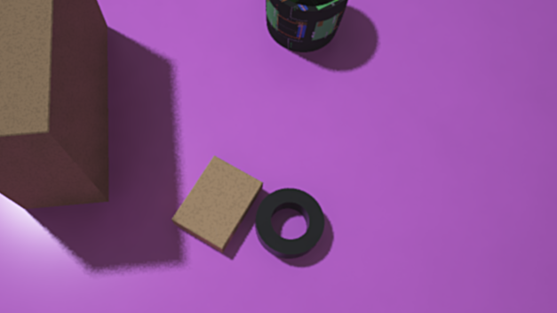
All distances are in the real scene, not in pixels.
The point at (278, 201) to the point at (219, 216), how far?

5.1 cm

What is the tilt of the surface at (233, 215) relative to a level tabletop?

0°

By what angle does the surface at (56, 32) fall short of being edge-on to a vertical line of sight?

1°

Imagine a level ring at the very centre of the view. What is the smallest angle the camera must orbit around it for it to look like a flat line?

67°

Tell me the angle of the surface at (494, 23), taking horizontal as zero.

0°

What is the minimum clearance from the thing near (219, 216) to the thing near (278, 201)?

0.8 cm

